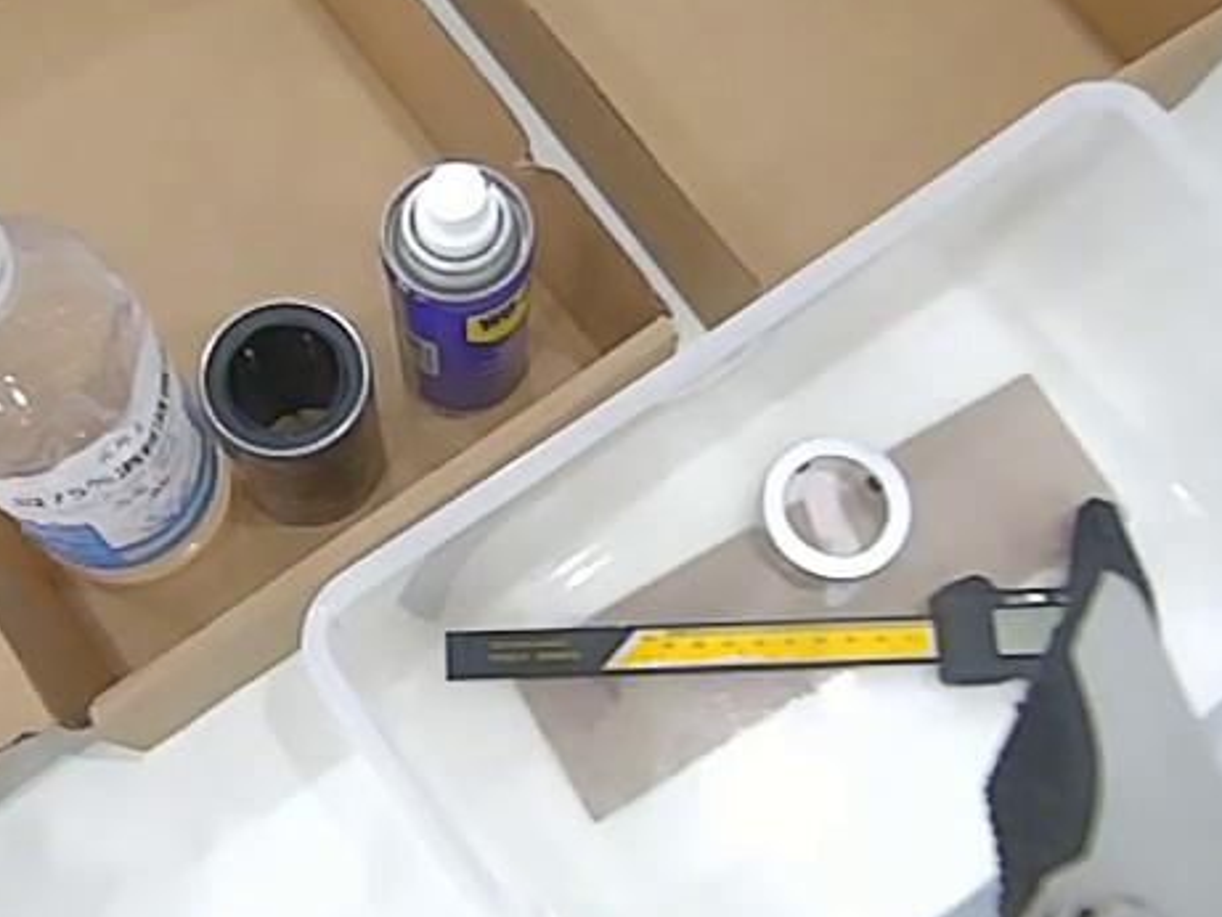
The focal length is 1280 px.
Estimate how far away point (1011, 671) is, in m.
0.41
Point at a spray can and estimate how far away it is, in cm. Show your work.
Position in the image: (459, 287)
Endpoints: (390, 287), (534, 287)
Span in pixels = 534 - 390 = 144 px
True span ≈ 4.0 cm
Depth = focal length × true span / span in pixels = 1280 × 4.0 / 144 = 35.6 cm
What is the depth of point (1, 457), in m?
0.31
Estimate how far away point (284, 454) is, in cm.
36.6
